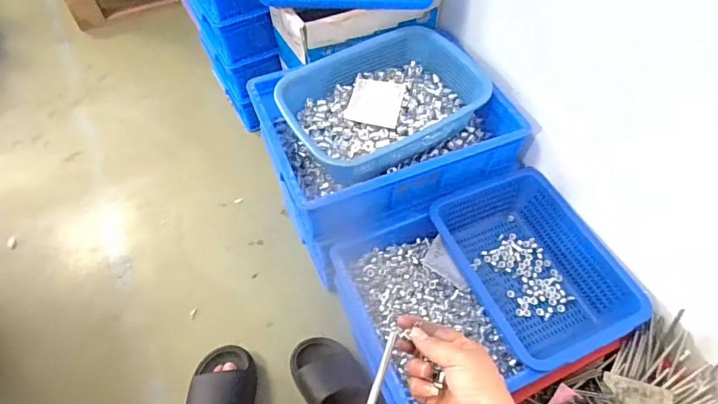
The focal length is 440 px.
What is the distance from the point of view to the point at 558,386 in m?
0.697

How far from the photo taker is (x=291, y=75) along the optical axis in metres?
0.785

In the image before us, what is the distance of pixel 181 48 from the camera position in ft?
4.388

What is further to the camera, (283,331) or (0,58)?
(0,58)

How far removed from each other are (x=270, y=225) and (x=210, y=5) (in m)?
0.469

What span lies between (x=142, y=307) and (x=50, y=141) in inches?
23.45

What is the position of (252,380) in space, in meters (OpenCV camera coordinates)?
(-0.193, 0.324, 0.804)

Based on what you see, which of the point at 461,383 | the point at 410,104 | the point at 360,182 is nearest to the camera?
the point at 461,383

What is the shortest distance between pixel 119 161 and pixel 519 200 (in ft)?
3.126

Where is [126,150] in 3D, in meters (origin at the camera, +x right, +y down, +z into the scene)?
(-0.598, -0.134, 1.139)

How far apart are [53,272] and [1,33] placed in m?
0.861

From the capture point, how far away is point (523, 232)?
32.43 inches

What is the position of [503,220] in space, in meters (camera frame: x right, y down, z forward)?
(0.274, 0.035, 0.836)

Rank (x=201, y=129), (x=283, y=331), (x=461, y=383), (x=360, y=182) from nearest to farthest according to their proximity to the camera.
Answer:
(x=461, y=383) < (x=360, y=182) < (x=283, y=331) < (x=201, y=129)

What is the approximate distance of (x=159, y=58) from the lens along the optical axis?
4.333 feet

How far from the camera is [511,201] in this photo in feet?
2.739

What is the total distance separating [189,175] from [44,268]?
0.356 m

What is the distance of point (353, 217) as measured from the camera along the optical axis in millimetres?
701

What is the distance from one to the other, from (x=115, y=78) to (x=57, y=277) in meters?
0.615

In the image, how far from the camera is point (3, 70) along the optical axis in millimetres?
1260

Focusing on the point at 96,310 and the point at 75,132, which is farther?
the point at 75,132

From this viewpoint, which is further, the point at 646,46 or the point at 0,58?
the point at 0,58

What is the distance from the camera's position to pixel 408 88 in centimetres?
82.7
